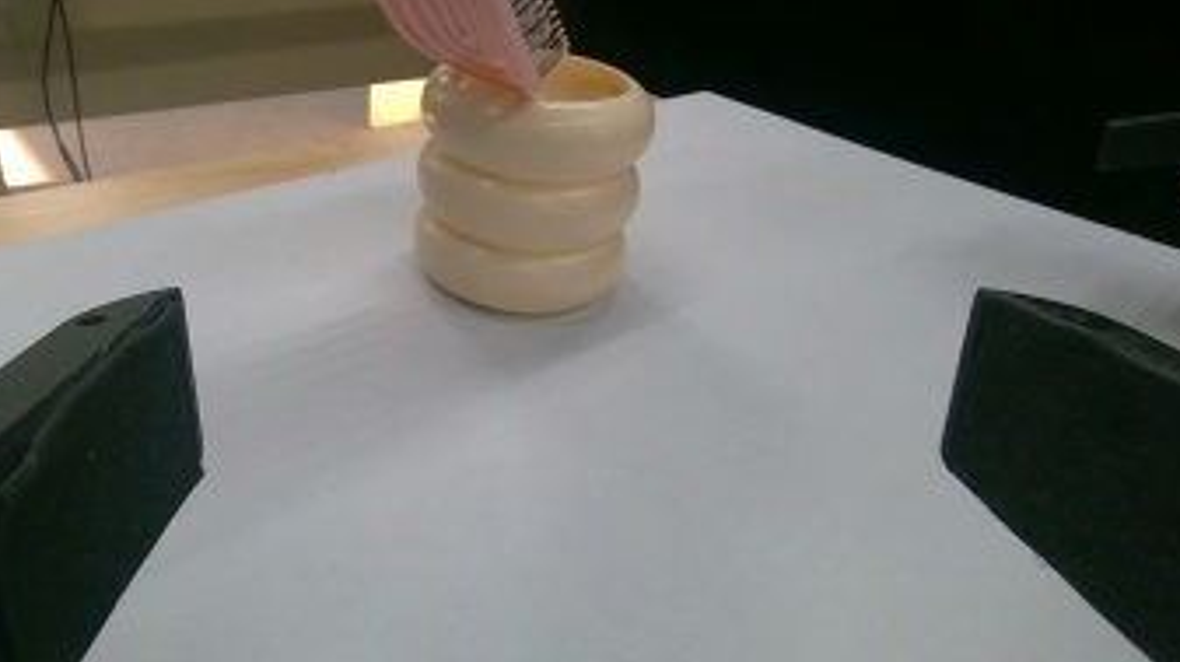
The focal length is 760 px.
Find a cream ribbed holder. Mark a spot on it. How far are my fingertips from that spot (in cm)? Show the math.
Where the fingertips would meet: at (557, 314), depth ≈ 11.2 cm
Cream ribbed holder: at (530, 176), depth ≈ 30.9 cm
Ahead = object depth − fingertip depth = 30.9 − 11.2 = 19.7 cm
Right of the fingertips ≈ 0.7 cm
Down from the fingertips ≈ -5.3 cm
Total distance = √(ahead² + right² + down²) = √(19.7² + 0.7² + (-5.3)²) = 20.4 cm
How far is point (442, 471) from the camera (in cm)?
26.6
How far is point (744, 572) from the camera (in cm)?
23.9
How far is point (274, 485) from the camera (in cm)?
25.3
